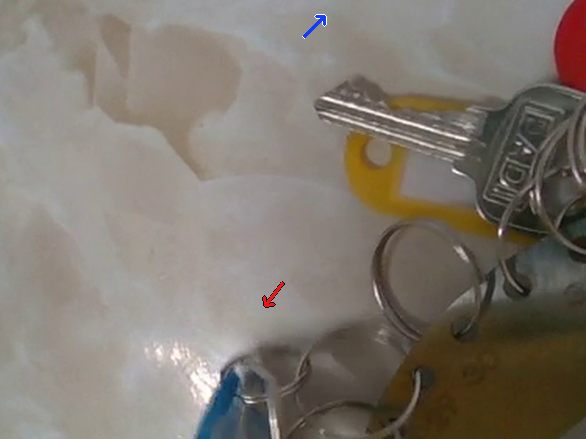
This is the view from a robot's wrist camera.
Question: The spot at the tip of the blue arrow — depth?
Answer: 122 mm or so.

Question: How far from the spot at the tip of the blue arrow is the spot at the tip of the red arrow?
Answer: About 59 mm, straight-line.

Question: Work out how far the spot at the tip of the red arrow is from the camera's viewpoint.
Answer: 126 mm from the camera.

